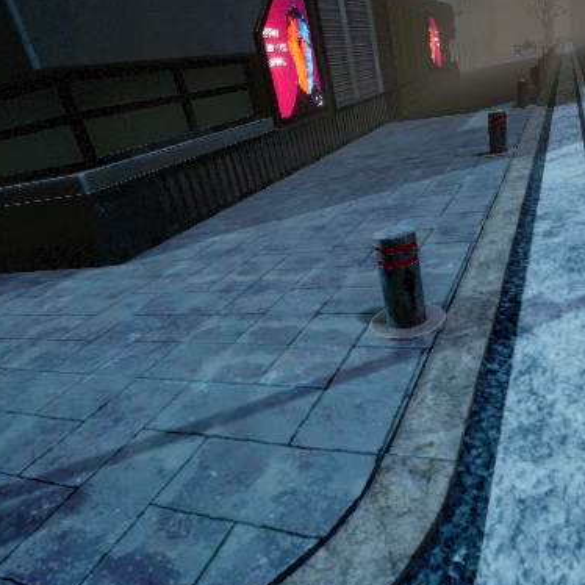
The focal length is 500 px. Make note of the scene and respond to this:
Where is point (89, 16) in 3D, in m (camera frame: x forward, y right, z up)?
(5.66, -2.10, 2.89)

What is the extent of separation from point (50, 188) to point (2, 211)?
0.89 m

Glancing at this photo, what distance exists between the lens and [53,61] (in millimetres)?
5264

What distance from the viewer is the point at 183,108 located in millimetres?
7379

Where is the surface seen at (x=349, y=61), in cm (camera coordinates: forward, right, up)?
(1169, 136, 525)

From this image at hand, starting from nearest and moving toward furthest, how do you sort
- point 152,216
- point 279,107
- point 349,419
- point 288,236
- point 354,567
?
point 354,567
point 349,419
point 288,236
point 152,216
point 279,107

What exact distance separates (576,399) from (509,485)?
0.56 m

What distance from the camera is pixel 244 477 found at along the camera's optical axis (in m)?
2.02

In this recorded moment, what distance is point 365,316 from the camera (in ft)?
10.2

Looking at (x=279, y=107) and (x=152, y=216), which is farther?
(x=279, y=107)

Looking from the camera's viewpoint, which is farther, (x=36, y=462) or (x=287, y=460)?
(x=36, y=462)

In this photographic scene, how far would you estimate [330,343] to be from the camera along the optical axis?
2.90 m

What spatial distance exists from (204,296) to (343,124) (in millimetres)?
8271

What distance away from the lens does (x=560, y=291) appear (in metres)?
2.91

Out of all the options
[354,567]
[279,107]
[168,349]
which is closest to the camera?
[354,567]

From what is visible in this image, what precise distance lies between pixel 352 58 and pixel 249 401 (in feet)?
36.7

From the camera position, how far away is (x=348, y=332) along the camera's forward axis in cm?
298

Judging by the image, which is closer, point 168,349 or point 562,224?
point 168,349

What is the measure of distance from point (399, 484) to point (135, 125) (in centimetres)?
603

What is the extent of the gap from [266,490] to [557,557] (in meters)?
1.03

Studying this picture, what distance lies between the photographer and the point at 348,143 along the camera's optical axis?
11.5 m

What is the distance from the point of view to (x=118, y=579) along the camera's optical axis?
5.60 ft

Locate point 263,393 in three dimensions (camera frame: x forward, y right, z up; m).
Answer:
(2.58, -0.14, -0.52)
